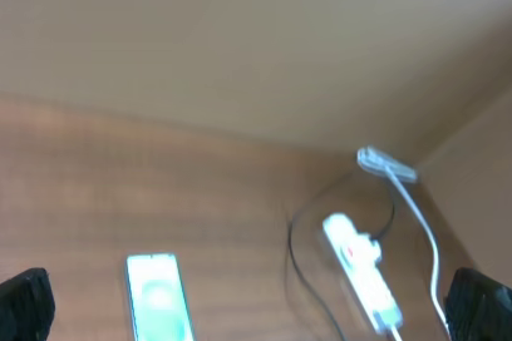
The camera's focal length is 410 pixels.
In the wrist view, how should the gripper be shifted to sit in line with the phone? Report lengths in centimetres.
Left: 11.1 cm, down: 33.1 cm
